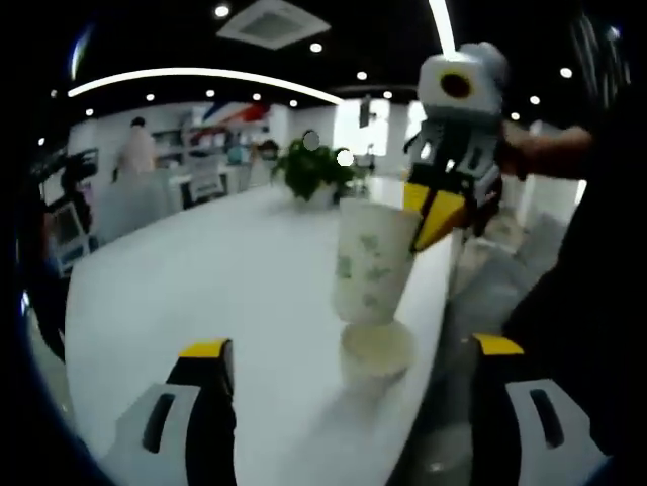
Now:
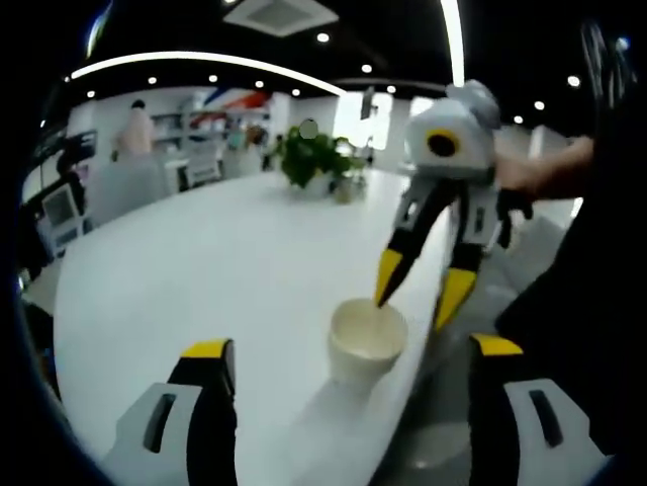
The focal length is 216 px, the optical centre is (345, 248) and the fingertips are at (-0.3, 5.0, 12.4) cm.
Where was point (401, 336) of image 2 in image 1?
[412, 345]
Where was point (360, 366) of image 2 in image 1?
[372, 374]
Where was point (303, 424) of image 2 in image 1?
[316, 432]
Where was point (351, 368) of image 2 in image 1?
[363, 376]
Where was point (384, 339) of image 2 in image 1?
[395, 348]
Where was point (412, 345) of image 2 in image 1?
[423, 352]
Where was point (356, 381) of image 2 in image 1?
[368, 388]
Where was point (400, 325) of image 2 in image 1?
[410, 336]
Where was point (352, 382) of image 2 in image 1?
[364, 389]
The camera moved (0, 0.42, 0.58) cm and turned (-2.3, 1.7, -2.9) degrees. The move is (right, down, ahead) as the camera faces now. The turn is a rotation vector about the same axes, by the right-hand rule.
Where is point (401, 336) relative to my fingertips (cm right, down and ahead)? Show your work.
Match in image 1: (412, 345)
Lens distortion: too large to triangulate
Depth by eye ~ 17.8 cm
Right of the camera ~ 5.1 cm
Down from the camera ~ 7.9 cm
From the fingertips = (right, down, depth) - fingertips = (5.1, 7.9, 17.8) - (-0.3, 5.0, 12.4) = (5.4, 2.9, 5.4) cm
Between the fingers? no
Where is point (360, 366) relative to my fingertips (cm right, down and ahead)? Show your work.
Match in image 1: (372, 374)
Lens distortion: too large to triangulate
Depth by eye ~ 15.7 cm
Right of the camera ~ 1.2 cm
Down from the camera ~ 9.5 cm
From the fingertips = (right, down, depth) - fingertips = (1.2, 9.5, 15.7) - (-0.3, 5.0, 12.4) = (1.5, 4.5, 3.3) cm
Between the fingers? no
